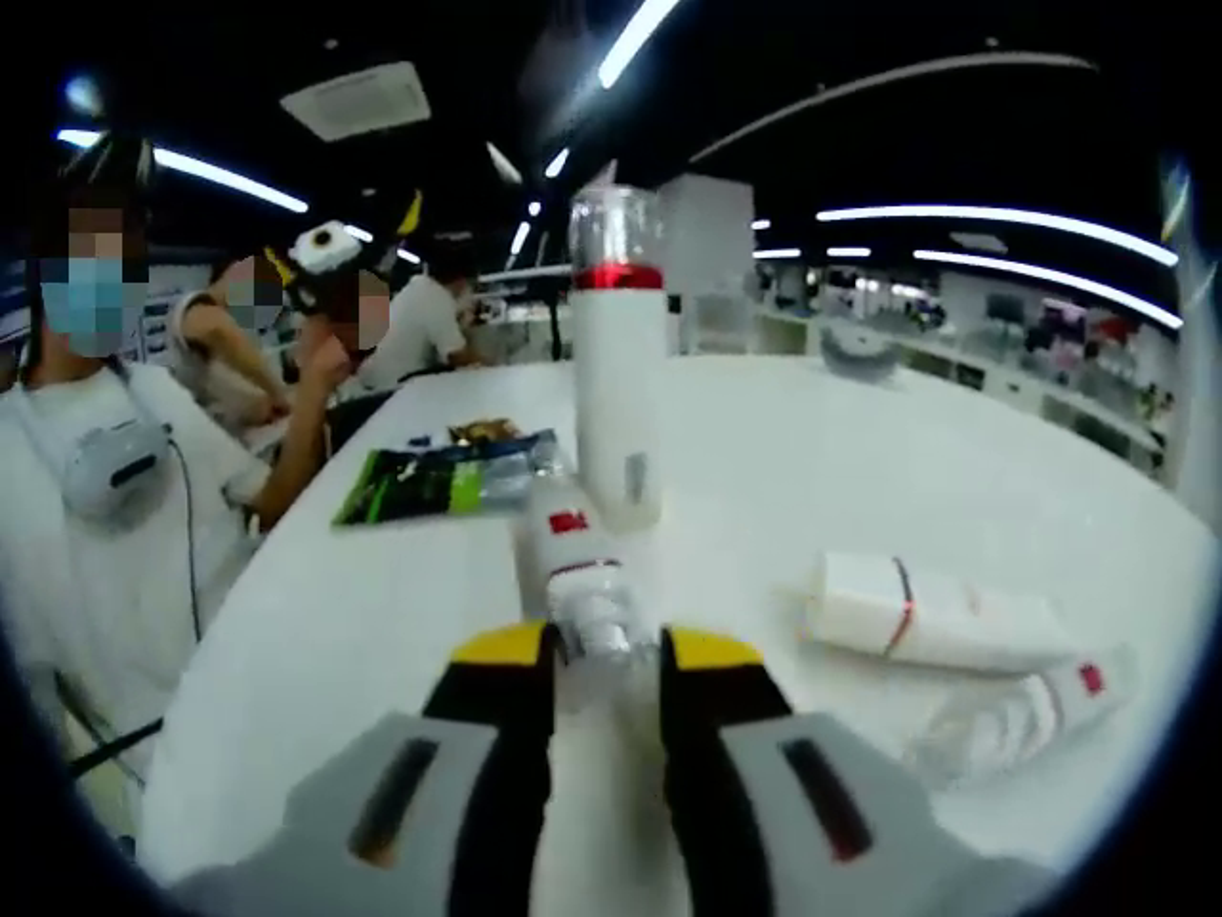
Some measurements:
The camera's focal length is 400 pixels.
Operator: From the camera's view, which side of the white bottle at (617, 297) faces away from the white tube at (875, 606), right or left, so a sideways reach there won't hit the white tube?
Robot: Left.
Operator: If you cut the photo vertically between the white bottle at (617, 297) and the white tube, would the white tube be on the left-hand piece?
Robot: No.
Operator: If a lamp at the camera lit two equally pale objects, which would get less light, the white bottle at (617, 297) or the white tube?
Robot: The white bottle.
